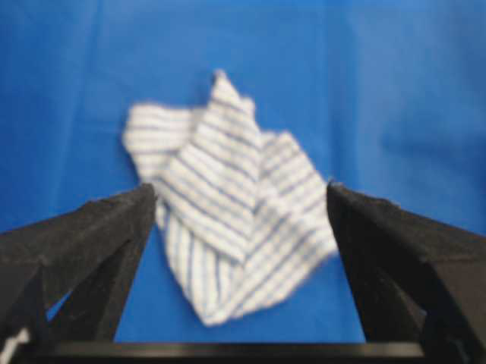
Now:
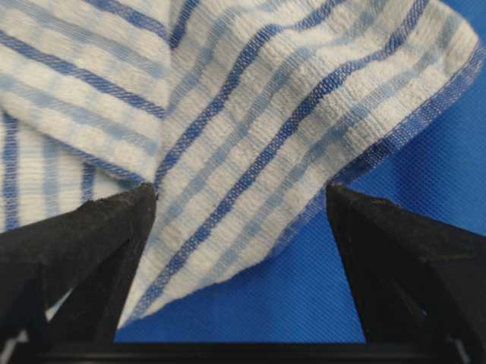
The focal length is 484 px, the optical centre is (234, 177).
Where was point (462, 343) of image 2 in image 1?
on the gripper
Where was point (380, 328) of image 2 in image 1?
on the gripper
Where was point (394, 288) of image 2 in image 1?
on the gripper
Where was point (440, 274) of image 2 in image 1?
on the gripper
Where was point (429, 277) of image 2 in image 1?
on the gripper
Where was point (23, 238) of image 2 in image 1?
on the gripper
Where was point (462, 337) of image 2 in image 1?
on the gripper
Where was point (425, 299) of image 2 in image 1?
on the gripper
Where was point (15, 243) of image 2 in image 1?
on the gripper
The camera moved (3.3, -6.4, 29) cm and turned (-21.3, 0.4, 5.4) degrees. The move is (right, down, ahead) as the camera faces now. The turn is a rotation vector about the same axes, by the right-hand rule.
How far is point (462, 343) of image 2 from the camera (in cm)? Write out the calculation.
Match in image 1: it moves with the camera, so can't triangulate
Depth ≈ 8.4 cm
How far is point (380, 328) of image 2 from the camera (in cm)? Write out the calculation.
Match in image 1: it moves with the camera, so can't triangulate
Depth ≈ 12.3 cm
